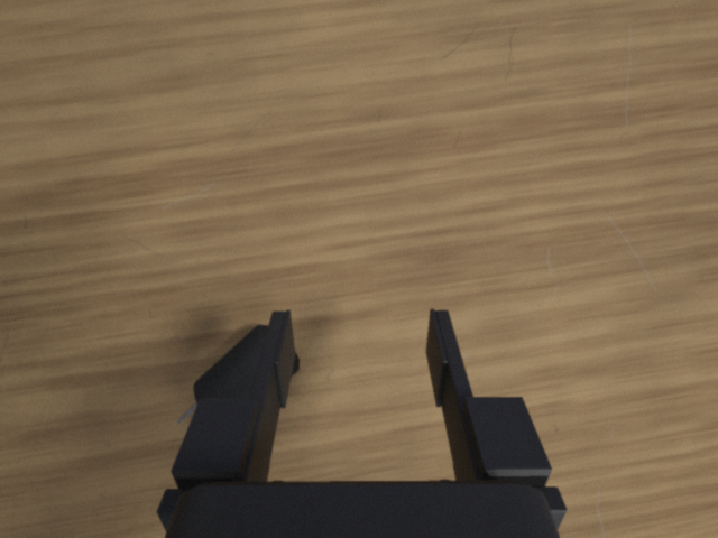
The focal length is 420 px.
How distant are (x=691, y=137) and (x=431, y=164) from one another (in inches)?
5.57

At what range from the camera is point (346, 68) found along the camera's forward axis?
0.212 meters

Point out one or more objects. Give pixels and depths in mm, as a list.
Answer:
- charger [233,371]: 202 mm

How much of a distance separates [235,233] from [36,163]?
0.101 metres

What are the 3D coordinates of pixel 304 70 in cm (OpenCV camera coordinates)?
(-2.7, -9.9, 21.0)

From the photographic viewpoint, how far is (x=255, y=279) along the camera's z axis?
0.728 ft

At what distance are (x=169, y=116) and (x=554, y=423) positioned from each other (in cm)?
26.5

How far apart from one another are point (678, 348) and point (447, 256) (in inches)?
5.72

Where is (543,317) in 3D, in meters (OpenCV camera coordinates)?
(0.102, 0.027, 0.234)

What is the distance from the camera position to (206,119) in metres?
0.210

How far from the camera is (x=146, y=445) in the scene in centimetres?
22.9

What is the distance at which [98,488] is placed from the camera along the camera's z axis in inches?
9.07

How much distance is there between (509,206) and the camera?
0.225 metres

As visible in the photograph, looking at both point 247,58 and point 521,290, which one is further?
point 521,290

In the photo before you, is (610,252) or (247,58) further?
(610,252)

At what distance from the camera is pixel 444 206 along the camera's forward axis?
223 millimetres

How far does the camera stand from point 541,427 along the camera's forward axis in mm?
242
